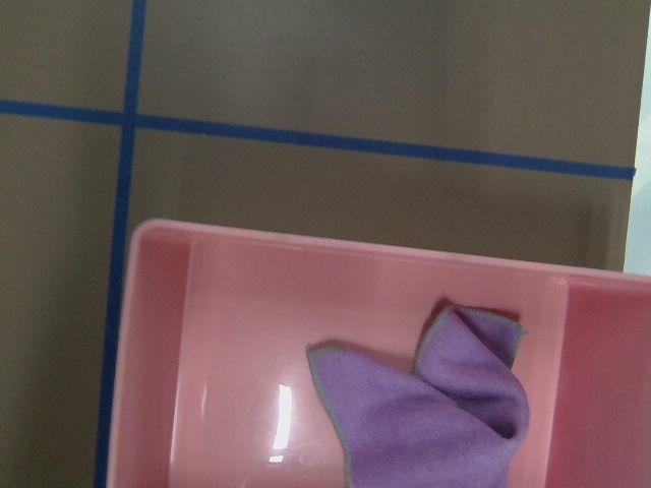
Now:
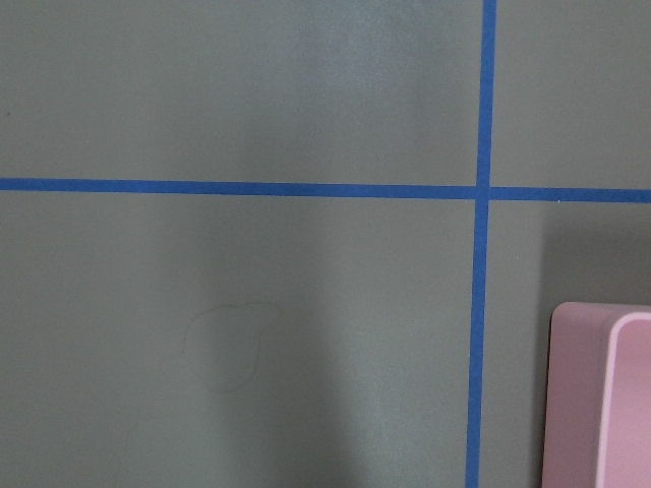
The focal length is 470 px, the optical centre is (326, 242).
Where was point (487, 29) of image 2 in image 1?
out of view
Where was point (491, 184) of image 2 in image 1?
[138, 112]
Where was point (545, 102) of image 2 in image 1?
[196, 35]
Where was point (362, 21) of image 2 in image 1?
out of view
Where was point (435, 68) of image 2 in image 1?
out of view
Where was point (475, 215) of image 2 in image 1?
[121, 140]
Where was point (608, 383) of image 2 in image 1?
[129, 285]
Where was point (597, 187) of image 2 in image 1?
[240, 123]
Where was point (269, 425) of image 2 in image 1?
out of view
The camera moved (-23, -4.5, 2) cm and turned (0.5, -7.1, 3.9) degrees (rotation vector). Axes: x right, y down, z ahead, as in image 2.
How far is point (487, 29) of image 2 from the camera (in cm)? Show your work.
In image 1: out of view, so can't triangulate
Estimated depth ≈ 35.5 cm
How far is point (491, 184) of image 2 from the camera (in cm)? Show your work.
In image 1: (138, 112)
Lens distortion: small
With the camera's turn undone = (138, 112) rotated by (-0.5, 7.1, -3.9) degrees = (195, 132)
Parallax in x = 195 - 491 = -296 px
Pixels from centre = 195 - 326 = -131 px
Depth = (focal length · move right - pixels from centre · move ahead) / parallax = (470 · (-23) - (-131) · 2) / (-296) = (-10810 - (-262)) / (-296) = -10548 / (-296) = 35.6 cm
